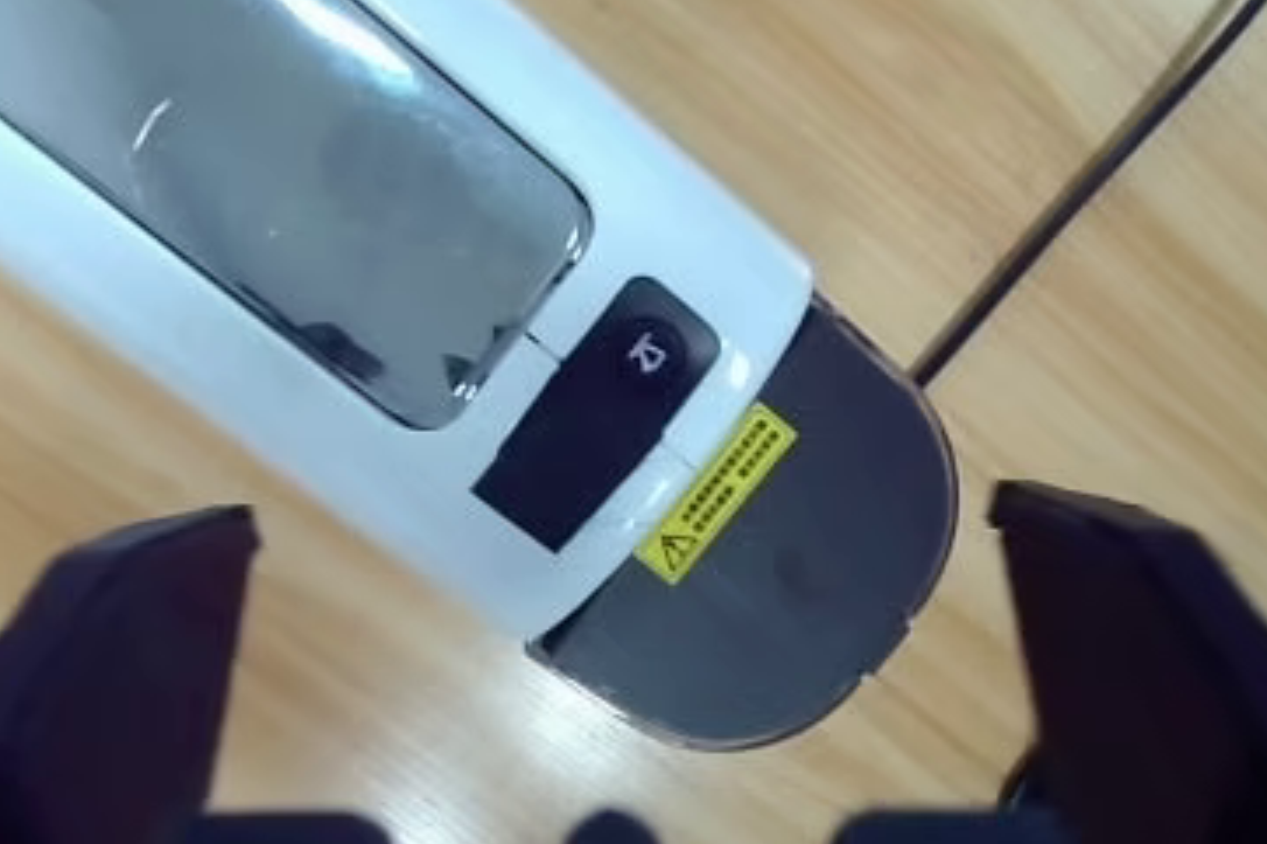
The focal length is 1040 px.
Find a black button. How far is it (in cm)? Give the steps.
Position in the image: (610, 411)
Endpoints: (511, 520), (686, 310)
Span in the image = √((686 - 511)² + (520 - 310)²) = 273 px
True span ≈ 4.8 cm
Depth = focal length · true span / span in the image = 1040 · 4.8 / 273 = 18.3 cm
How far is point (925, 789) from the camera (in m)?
0.436
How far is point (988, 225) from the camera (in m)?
0.402
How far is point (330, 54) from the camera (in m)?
0.169
